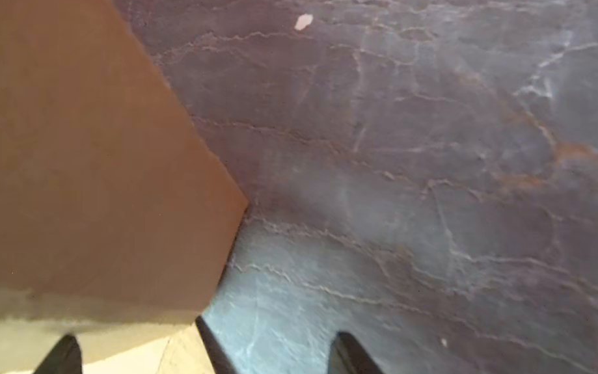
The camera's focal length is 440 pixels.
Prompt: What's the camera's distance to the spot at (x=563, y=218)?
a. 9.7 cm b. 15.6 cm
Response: b

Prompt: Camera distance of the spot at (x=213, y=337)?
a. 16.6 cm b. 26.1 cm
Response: a

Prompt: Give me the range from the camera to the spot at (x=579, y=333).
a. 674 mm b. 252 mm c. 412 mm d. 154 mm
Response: d

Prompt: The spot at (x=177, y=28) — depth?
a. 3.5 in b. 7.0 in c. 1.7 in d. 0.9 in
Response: b

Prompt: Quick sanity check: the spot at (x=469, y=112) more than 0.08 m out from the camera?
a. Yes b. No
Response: a

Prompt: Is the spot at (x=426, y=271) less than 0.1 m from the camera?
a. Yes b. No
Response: b

